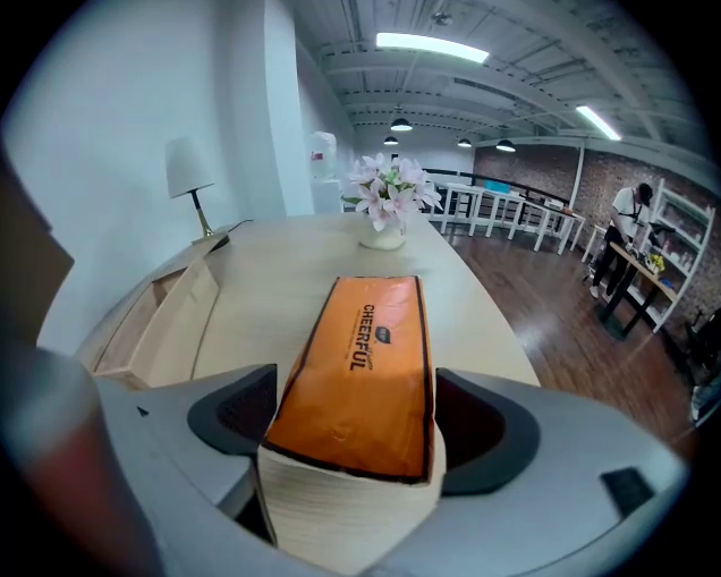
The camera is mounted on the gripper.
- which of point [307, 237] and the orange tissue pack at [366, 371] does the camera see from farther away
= point [307, 237]
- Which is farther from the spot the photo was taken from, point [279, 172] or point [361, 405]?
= point [279, 172]
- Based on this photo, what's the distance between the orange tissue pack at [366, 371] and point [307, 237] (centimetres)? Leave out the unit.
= 45.0
